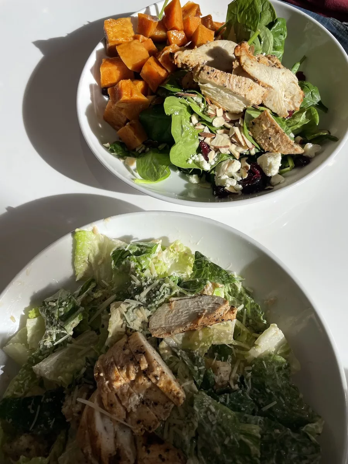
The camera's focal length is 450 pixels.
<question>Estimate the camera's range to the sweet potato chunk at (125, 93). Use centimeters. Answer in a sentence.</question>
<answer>Seen from the camera, the sweet potato chunk at (125, 93) lies at a depth of 35.3 centimeters.</answer>
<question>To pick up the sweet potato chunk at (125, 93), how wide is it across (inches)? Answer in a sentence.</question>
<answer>The span of the sweet potato chunk at (125, 93) from edge to edge is 0.8 inches.</answer>
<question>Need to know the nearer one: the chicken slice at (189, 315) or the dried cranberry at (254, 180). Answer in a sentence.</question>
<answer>Between the chicken slice at (189, 315) and the dried cranberry at (254, 180), the one closer to the camera is the chicken slice.</answer>
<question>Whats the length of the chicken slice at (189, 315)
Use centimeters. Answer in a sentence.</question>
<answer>The span of the chicken slice at (189, 315) along its longest direction is 5.8 centimeters.</answer>
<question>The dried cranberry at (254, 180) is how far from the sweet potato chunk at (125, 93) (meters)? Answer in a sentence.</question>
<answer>The vector from the sweet potato chunk at (125, 93) to the dried cranberry at (254, 180) has a length of 0.121 meters.</answer>
